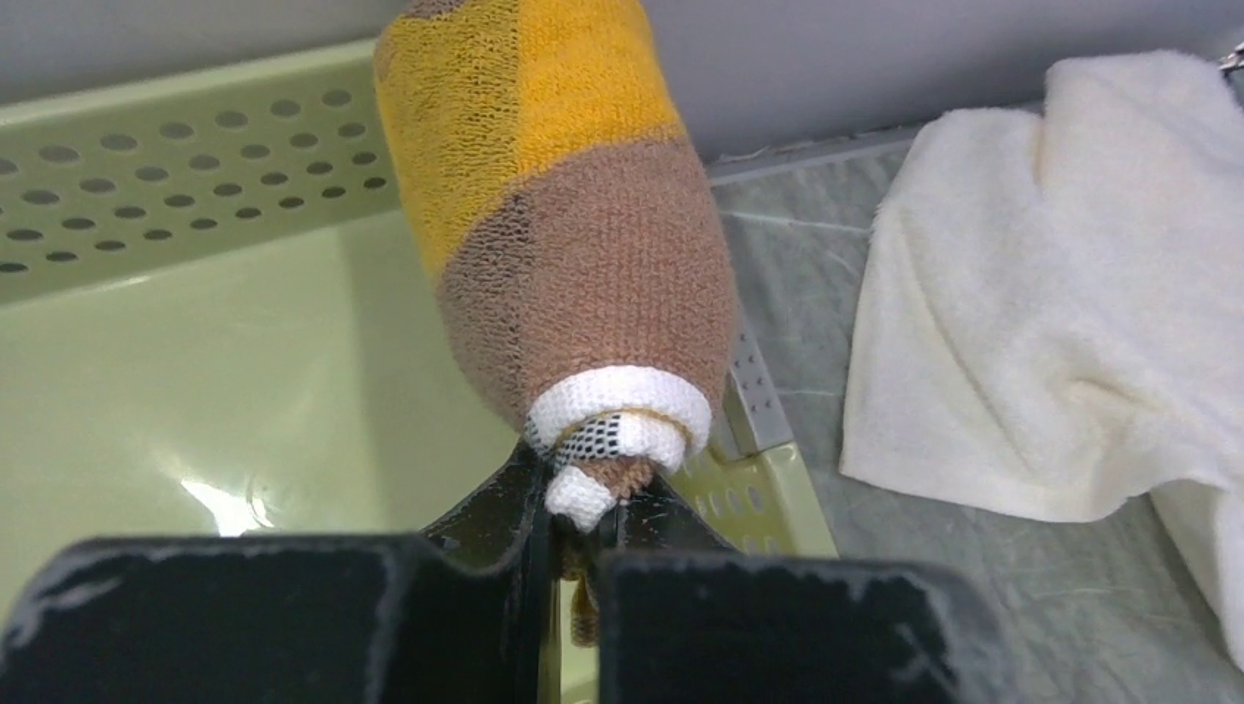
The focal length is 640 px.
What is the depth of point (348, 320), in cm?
24.5
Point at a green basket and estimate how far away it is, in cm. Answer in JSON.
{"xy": [235, 395], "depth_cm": 23.2}
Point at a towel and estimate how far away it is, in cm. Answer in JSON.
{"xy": [559, 209], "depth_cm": 11.8}
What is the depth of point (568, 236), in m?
0.12
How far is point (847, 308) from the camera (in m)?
0.27
